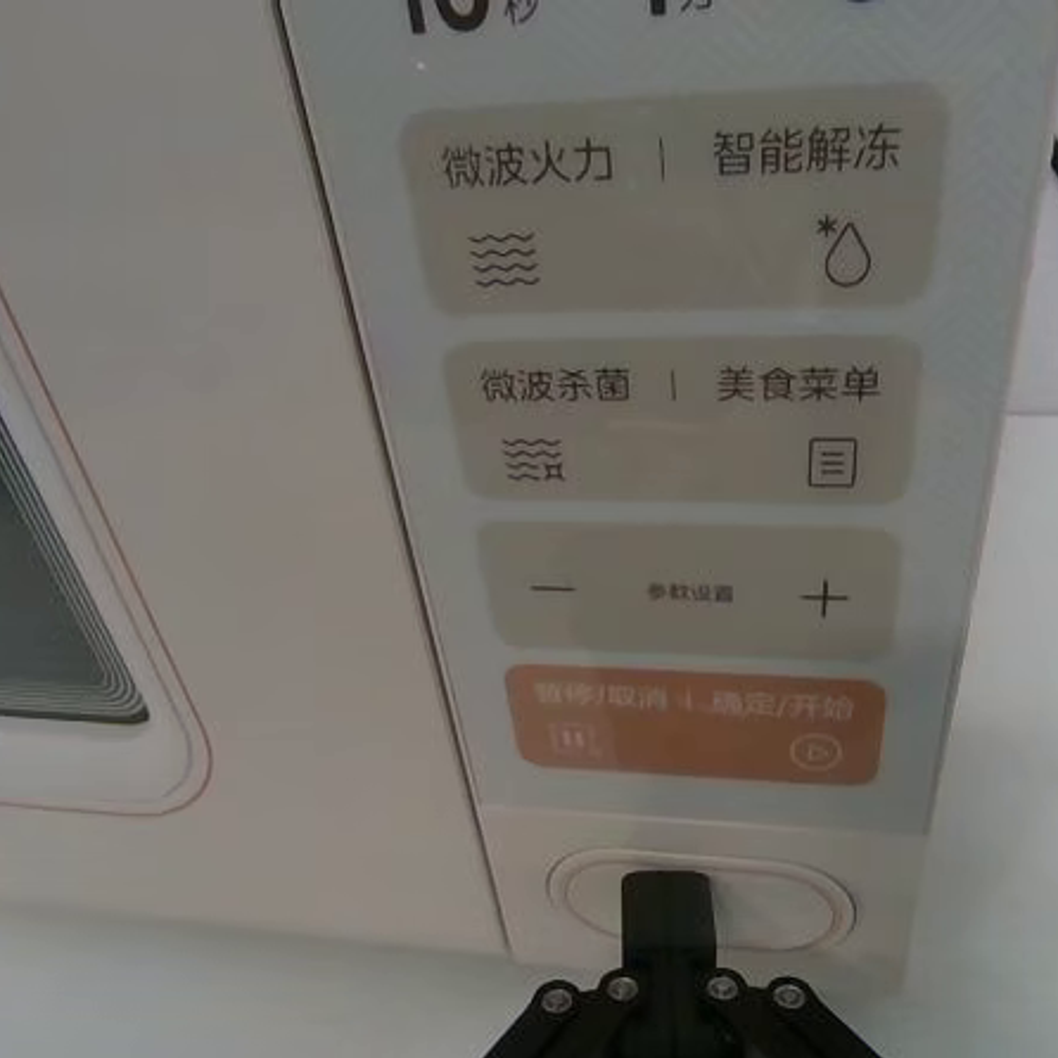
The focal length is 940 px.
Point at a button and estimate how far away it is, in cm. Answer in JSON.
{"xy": [696, 591], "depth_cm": 13.3}
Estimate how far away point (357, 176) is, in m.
0.11
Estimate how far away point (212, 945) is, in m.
0.23
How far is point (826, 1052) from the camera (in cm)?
13.0
